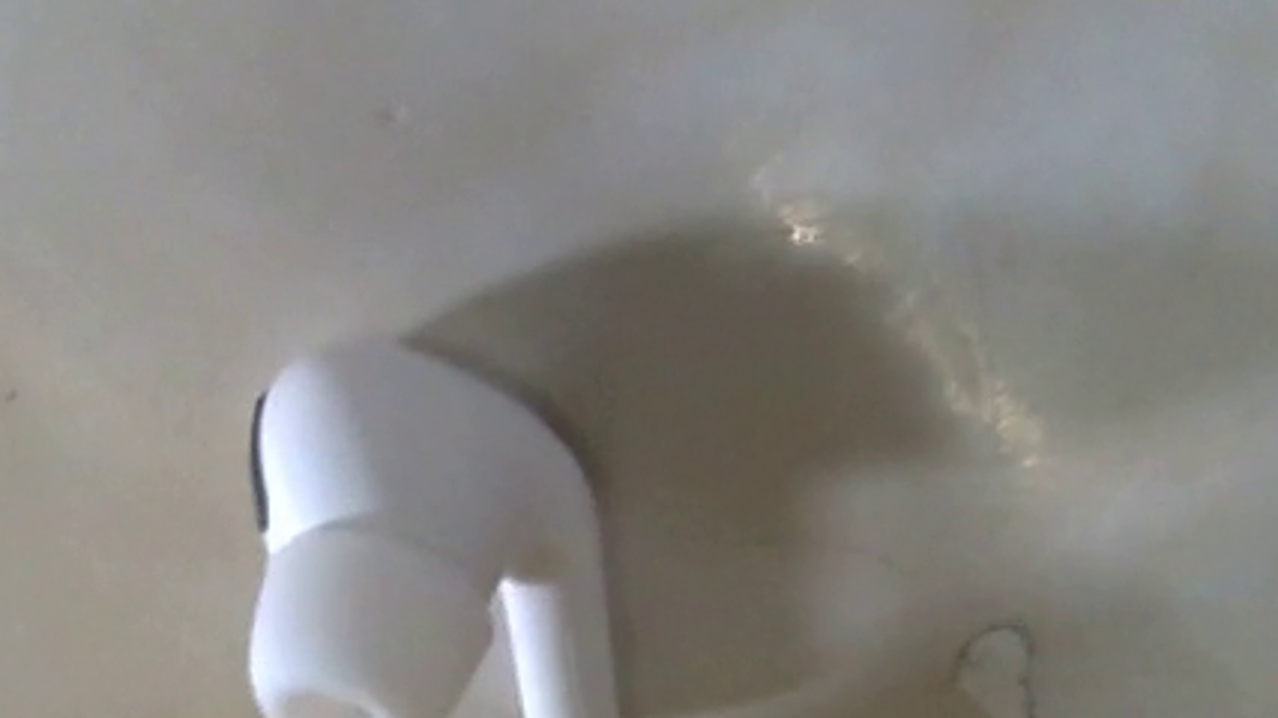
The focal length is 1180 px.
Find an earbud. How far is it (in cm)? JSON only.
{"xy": [417, 498], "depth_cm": 6.7}
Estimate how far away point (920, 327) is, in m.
0.07
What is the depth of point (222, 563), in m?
0.08
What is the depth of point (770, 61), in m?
0.06
